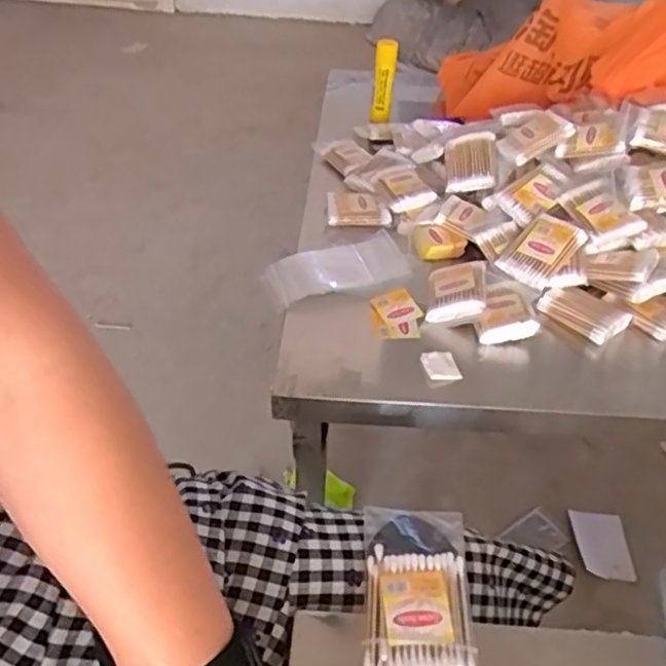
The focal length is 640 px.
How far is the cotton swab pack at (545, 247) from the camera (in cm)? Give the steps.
Edges: (568, 222), (516, 280)
Real size ≈ 7.7 cm
Apparent size = sqrt((568 - 516)^2 + (280 - 222)^2) = 78 px
Distance = focal length * real size / apparent size = 640 * 7.7 / 78 = 63.2 cm
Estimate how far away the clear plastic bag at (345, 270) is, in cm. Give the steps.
Edges: (267, 290), (403, 253)
Real size ≈ 14.6 cm
Apparent size = sqrt((403 - 267)^2 + (290 - 253)^2) = 141 px
Distance = focal length * real size / apparent size = 640 * 14.6 / 141 = 66.3 cm
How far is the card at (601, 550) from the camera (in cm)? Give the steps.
Edges: (568, 510), (635, 581)
Real size ≈ 14.8 cm
Apparent size = sqrt((635 - 568)^2 + (581 - 510)^2) = 98 px
Distance = focal length * real size / apparent size = 640 * 14.8 / 98 = 96.7 cm
